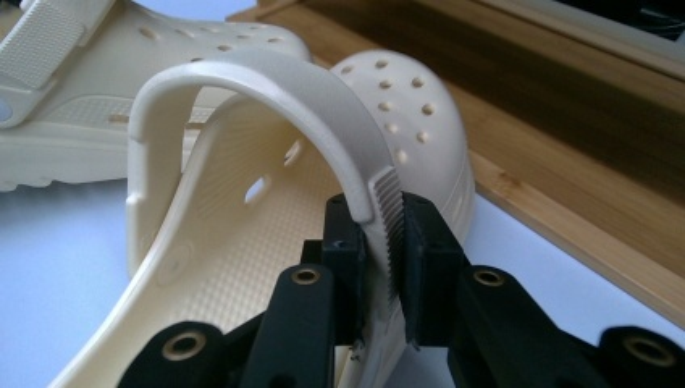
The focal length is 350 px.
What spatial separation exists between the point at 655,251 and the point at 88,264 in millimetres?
317

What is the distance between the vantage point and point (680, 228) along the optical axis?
0.652 feet

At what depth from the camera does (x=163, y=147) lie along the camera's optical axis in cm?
11.5

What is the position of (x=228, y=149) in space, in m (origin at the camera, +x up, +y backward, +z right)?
(0.018, -0.142, -0.046)

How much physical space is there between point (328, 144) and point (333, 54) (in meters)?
0.25

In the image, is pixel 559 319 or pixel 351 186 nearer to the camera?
pixel 351 186

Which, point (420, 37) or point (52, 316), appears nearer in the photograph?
point (52, 316)

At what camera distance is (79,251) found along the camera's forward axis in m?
0.20

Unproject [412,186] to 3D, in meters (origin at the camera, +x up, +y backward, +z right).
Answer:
(0.003, -0.140, 0.028)

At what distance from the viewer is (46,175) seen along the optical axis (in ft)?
0.66

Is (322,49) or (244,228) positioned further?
(322,49)

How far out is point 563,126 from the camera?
249 millimetres

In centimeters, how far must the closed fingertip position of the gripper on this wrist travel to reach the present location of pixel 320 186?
8.0

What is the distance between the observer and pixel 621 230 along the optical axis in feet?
0.65

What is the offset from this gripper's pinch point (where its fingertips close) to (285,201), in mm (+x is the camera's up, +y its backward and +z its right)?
(3, -71, -38)

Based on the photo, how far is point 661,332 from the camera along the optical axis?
0.17 metres

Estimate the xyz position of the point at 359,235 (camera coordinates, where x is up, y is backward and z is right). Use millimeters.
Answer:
(-10, -81, 4)

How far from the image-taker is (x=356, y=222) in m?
0.08

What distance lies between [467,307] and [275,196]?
0.13 meters

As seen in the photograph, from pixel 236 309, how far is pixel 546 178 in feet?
0.65

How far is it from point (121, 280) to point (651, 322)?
0.904ft

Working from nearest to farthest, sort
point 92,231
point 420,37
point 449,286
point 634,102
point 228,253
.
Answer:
point 449,286
point 228,253
point 92,231
point 634,102
point 420,37

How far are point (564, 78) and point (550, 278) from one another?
0.18 meters

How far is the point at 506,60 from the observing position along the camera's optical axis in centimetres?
29.8

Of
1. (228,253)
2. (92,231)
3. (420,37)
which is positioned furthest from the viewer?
(420,37)

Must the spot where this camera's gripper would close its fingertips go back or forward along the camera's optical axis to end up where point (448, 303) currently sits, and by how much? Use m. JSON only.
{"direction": "back", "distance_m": 0.040}

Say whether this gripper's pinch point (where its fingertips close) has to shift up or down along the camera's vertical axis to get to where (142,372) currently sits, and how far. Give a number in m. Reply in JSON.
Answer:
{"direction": "down", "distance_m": 0.018}
